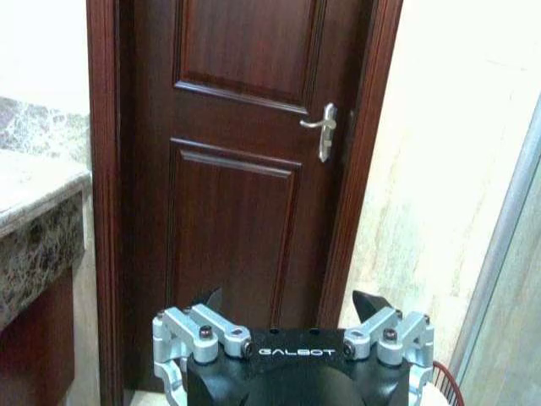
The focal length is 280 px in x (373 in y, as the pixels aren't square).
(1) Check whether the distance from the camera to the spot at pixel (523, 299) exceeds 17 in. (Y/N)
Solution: Y
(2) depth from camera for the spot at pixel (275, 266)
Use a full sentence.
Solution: From where the picture was taken, the spot at pixel (275, 266) is about 1.087 m away.
